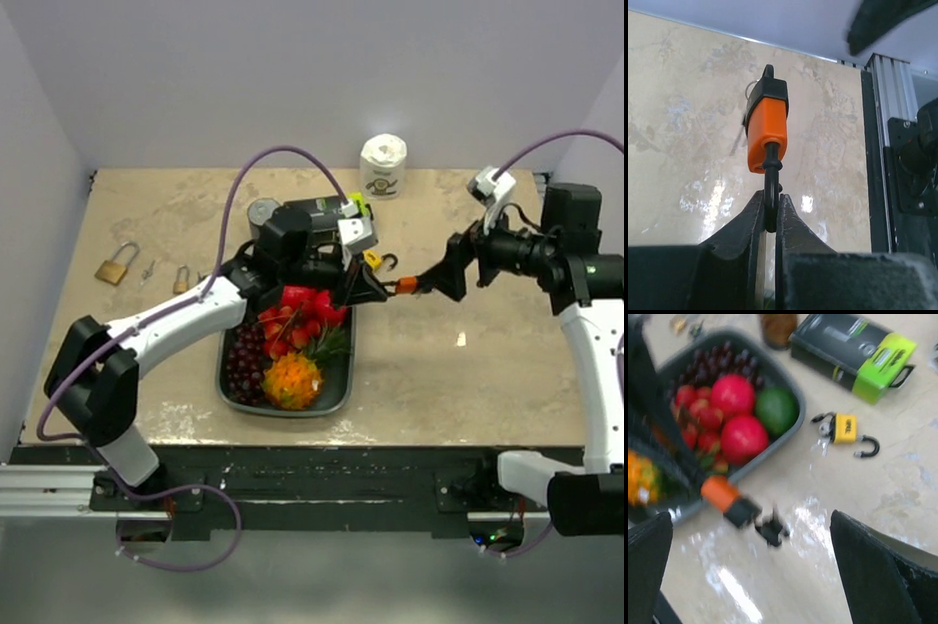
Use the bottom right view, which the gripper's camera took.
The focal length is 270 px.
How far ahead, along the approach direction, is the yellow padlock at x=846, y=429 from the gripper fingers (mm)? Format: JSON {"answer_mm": 264}
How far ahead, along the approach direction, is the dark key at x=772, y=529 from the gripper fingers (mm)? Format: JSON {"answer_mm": 24}
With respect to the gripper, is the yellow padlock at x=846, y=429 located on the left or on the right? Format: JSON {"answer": "right"}
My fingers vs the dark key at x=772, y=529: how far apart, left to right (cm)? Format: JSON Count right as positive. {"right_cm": 1.6}
